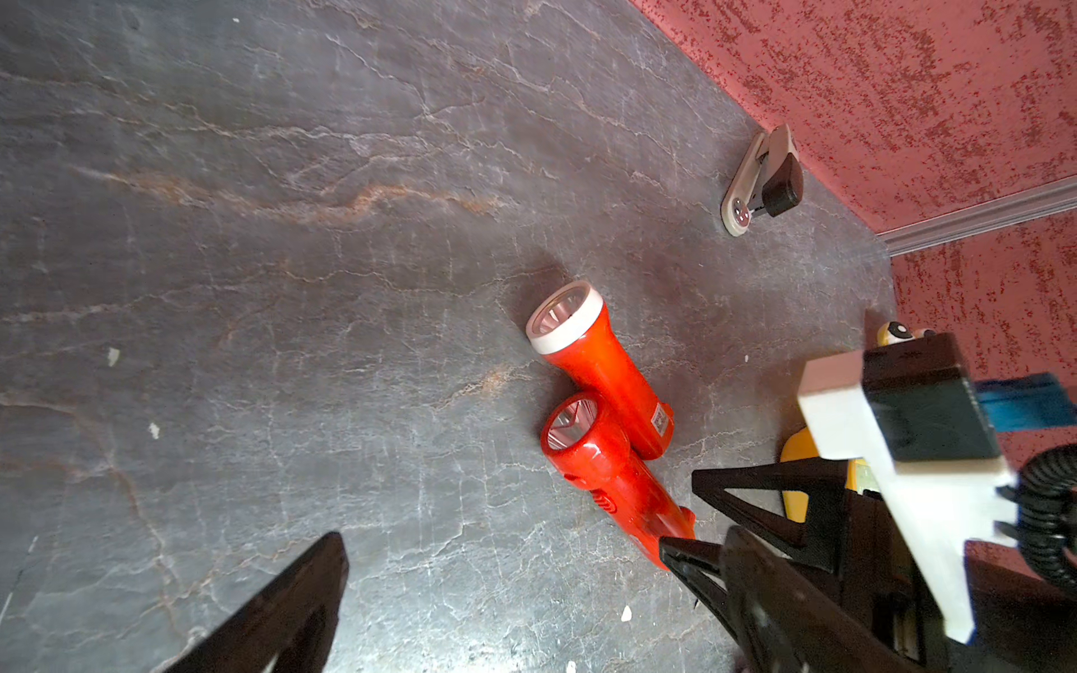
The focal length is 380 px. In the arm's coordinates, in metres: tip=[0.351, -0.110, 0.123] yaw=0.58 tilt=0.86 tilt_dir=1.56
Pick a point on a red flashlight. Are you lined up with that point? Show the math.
Red flashlight: pixel (570, 332)
Where the gripper would land, going straight down: (412, 487)
Error right in the image: about 0.064 m
Error up in the image: about 0.072 m
Image right, in the arm's axes = (cos(yaw), sin(yaw)) = (cos(0.58), sin(0.58)) = (0.836, 0.548)
Image up, in the arm's axes = (-sin(yaw), cos(yaw)) = (-0.548, 0.836)
Move = error right * image right + error up * image up = 0.064 * (0.836, 0.548) + 0.072 * (-0.548, 0.836) = (0.014, 0.095) m
Target = tip + move = (0.351, -0.110) + (0.014, 0.095) = (0.365, -0.015) m
Distance to move = sqrt(0.014^2 + 0.095^2) = 0.096 m
Lined up (within 0.02 m)? 0.096 >= 0.02, so no
